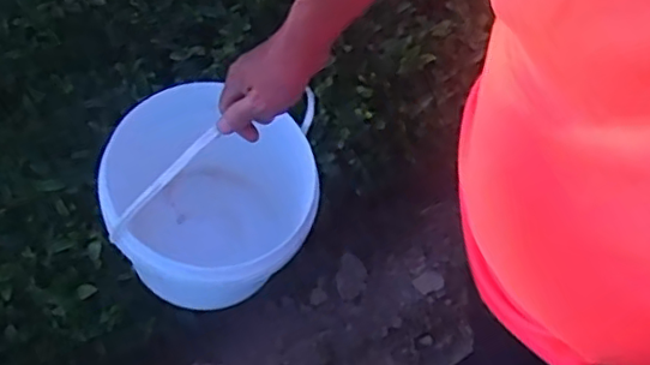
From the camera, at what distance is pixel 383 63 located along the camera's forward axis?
1.386 meters

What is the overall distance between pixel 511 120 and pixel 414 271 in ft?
3.465

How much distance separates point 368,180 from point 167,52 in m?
0.487

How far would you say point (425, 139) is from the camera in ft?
4.653

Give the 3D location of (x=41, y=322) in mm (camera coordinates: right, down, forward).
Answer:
(-489, 241, 1192)

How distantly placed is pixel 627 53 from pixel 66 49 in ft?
4.272

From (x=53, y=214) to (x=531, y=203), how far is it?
42.99 inches

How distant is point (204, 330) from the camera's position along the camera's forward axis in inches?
53.91

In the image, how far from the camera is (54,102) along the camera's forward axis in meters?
1.337

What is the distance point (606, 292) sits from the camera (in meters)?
0.332

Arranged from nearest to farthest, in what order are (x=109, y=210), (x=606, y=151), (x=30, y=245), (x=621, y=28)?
(x=621, y=28), (x=606, y=151), (x=109, y=210), (x=30, y=245)

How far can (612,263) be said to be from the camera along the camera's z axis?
31.3 cm

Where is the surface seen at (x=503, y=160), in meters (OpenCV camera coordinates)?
(0.102, -0.013, 0.395)

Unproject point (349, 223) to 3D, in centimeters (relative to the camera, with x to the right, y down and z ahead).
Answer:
(5.2, 8.8, 146.5)

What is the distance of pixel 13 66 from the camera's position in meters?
1.345

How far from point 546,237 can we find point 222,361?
1063 mm

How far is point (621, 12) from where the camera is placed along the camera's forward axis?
242 mm

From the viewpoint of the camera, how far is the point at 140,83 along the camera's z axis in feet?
4.531

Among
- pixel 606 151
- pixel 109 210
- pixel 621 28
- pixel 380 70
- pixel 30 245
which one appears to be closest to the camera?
pixel 621 28

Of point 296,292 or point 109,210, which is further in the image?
point 296,292

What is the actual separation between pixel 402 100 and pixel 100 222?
622 mm

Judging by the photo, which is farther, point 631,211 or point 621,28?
point 631,211

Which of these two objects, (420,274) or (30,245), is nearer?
(30,245)
